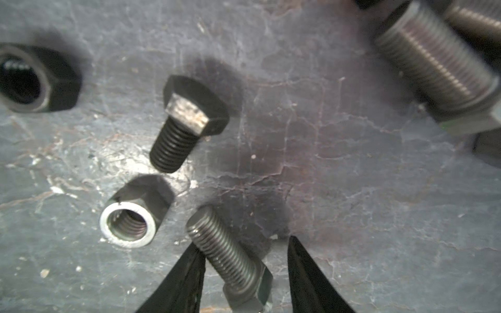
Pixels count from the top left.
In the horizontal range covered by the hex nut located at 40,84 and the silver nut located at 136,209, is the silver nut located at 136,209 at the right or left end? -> right
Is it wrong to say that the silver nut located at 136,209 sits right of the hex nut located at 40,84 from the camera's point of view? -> no
